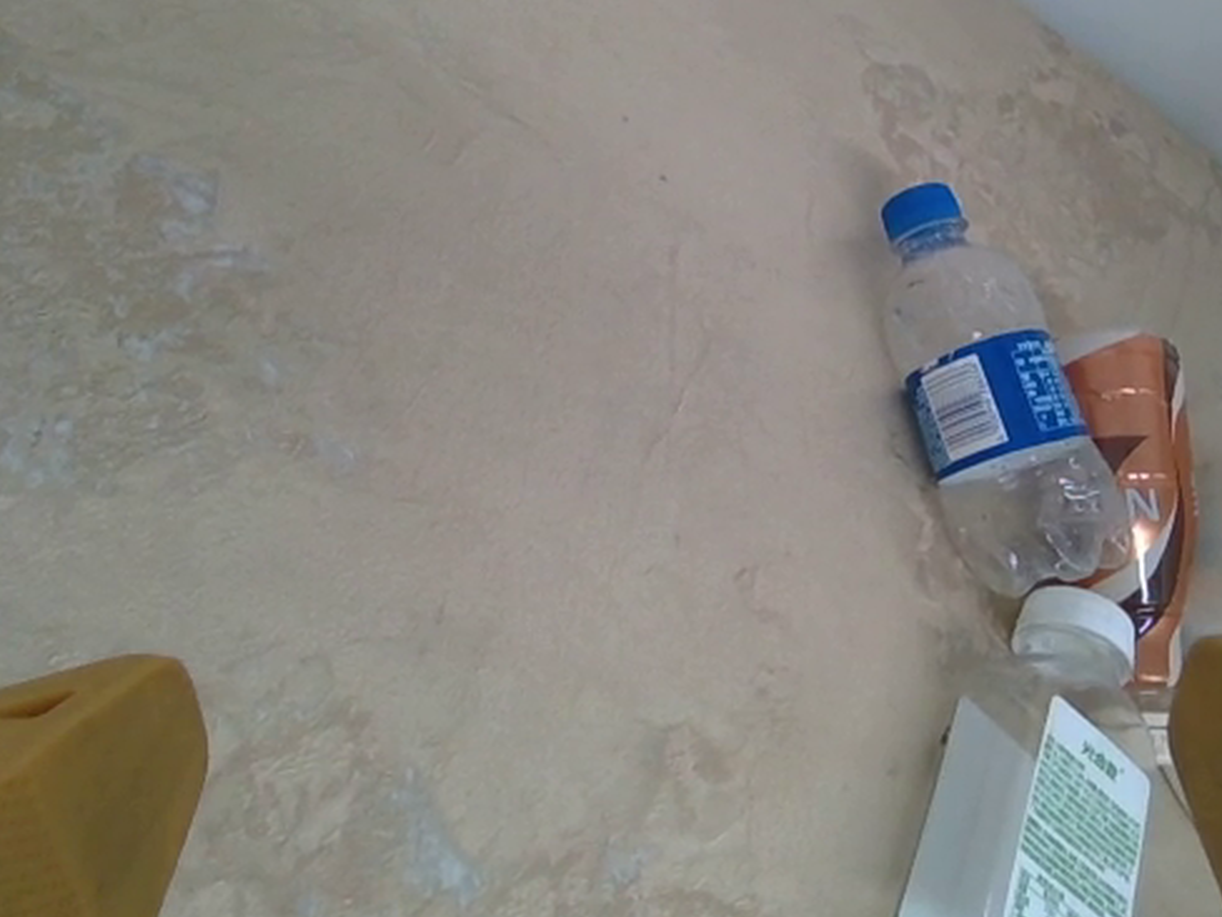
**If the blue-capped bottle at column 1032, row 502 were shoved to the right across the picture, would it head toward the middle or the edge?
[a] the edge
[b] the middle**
[a]

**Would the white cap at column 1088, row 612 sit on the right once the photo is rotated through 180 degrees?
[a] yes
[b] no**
[b]

